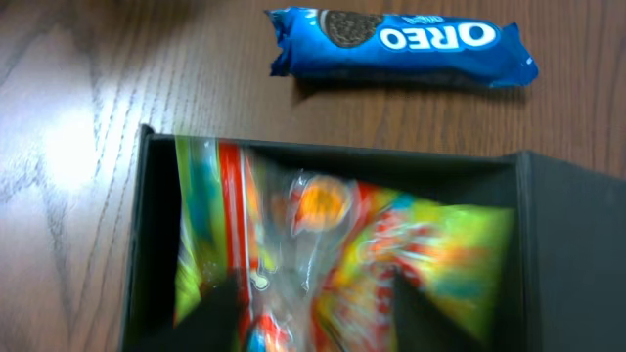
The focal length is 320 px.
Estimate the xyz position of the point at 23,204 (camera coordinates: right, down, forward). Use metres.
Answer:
(-0.183, 0.019, 0.201)

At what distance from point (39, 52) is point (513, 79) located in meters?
0.327

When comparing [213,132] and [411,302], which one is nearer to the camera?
[411,302]

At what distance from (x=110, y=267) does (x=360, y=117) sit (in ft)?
0.647

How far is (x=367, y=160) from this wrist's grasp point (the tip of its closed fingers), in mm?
78

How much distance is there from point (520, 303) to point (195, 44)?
25.3cm

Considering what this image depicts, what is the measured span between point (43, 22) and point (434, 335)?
0.957ft

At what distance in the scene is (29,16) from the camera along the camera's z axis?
0.706 feet

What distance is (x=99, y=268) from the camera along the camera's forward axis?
0.660ft

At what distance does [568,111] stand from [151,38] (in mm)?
330

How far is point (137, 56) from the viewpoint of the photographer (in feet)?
0.724

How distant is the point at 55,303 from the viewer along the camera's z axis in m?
0.196

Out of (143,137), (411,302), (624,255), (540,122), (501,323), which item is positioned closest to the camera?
(411,302)

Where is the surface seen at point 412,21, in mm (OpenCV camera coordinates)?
(67, -101, 206)

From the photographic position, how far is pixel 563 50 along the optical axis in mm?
265

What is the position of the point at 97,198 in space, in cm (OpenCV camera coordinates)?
(-14.0, 1.5, 20.6)

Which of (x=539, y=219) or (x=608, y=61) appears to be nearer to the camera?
(x=539, y=219)

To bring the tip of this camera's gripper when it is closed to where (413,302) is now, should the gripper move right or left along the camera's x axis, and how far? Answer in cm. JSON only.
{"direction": "right", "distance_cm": 2.5}

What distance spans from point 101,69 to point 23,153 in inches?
2.87

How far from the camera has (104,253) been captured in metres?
0.203

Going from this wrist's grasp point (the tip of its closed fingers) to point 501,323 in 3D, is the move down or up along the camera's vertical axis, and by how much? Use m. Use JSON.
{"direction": "down", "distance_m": 0.041}

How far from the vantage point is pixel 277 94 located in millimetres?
230

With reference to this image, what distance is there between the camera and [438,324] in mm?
65

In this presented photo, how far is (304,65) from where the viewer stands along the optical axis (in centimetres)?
19.8

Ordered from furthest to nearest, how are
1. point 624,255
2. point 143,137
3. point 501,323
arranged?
point 624,255 → point 501,323 → point 143,137

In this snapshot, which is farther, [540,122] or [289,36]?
[540,122]

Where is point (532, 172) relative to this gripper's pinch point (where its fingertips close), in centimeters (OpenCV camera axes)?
(11.2, -3.6, 6.4)
